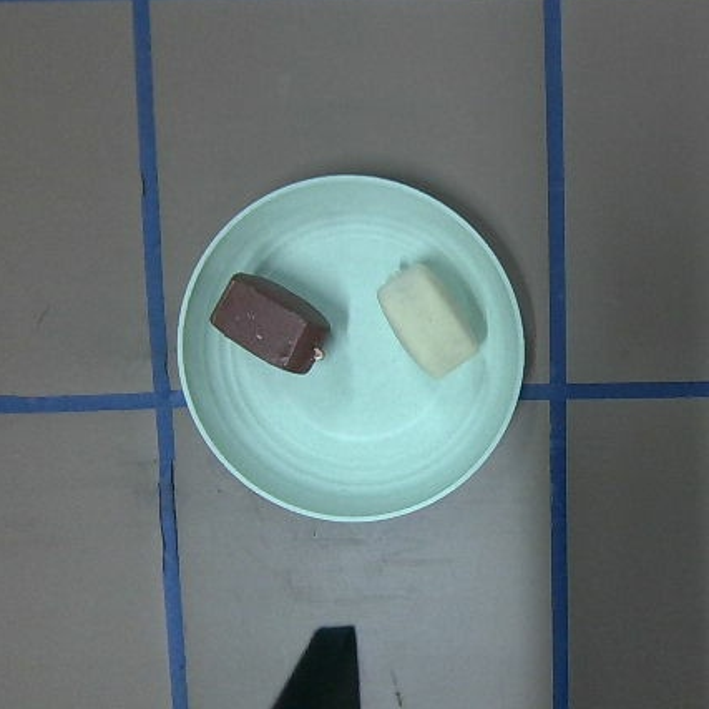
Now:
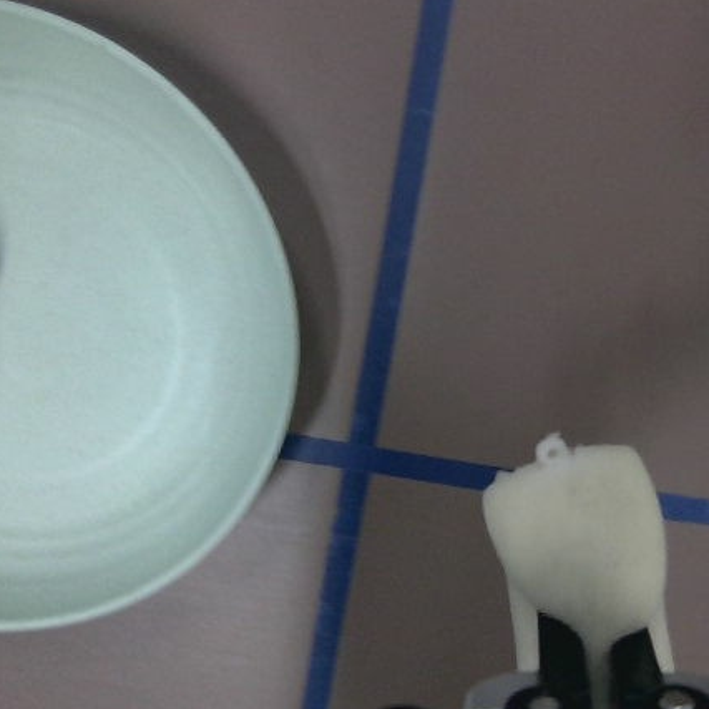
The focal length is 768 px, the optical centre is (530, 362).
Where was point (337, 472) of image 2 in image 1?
[548, 403]
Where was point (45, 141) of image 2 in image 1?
[365, 246]
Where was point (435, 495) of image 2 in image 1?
[605, 406]
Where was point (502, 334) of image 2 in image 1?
[626, 303]
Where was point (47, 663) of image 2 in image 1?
[395, 552]
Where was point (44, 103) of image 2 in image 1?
[363, 226]
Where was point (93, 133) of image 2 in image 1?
[390, 237]
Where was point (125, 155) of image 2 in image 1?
[408, 245]
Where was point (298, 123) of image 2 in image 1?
[495, 209]
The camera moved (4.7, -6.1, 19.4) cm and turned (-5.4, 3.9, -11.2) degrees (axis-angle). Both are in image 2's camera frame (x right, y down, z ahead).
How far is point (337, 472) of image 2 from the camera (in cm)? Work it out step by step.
Same point in image 1: (548, 403)
Lens distortion: small
With the camera's turn undone = (548, 403) rotated by (5.4, -3.9, 11.2) degrees = (495, 329)
Parallax in x = 495 - 337 = 158 px
Pixels from centre = 495 - 530 = -35 px
Depth = (focal length × move right - pixels from centre × move ahead) / parallax = (768 × 4.7 - (-35) × 19.4) / 158 = (3609.6 - (-679)) / 158 = 4288.6 / 158 = 27.1 cm
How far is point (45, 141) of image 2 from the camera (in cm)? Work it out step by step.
Same point in image 1: (365, 246)
Lens distortion: small
With the camera's turn undone = (365, 246) rotated by (5.4, -3.9, 11.2) degrees = (340, 132)
Parallax in x = 340 - 45 = 295 px
Pixels from centre = 340 - 530 = -190 px
Depth = (focal length × move right - pixels from centre × move ahead) / parallax = (768 × 4.7 - (-190) × 19.4) / 295 = (3609.6 - (-3686)) / 295 = 7295.6 / 295 = 24.7 cm
